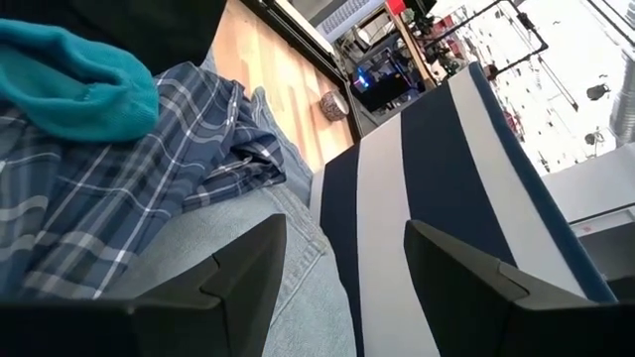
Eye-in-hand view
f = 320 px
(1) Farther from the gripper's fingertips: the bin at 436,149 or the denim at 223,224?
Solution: The bin.
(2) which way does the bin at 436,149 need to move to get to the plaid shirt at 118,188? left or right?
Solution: Left.
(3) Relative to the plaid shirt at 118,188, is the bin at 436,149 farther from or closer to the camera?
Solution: Farther.
